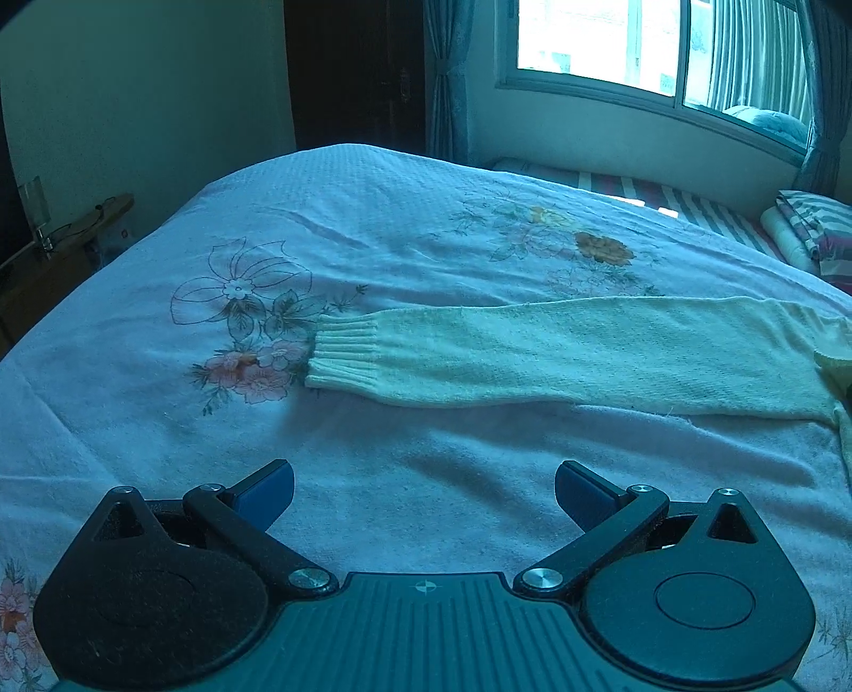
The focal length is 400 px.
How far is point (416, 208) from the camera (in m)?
0.346
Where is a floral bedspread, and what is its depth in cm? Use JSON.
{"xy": [164, 380], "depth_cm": 17.7}
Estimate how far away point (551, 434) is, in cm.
16.5
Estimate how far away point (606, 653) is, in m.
0.043
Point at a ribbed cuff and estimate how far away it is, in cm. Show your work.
Position in the image: (341, 361)
Edge pixels: (314, 350), (375, 355)
Size in the image = √((375 − 314)² + (355 − 350)²) = 61 px
Physical size ≈ 3.2 cm
Depth = focal length × physical size / size in the image = 400 × 3.2 / 61 = 21.0 cm
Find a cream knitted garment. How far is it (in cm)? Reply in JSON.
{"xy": [681, 356], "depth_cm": 20.0}
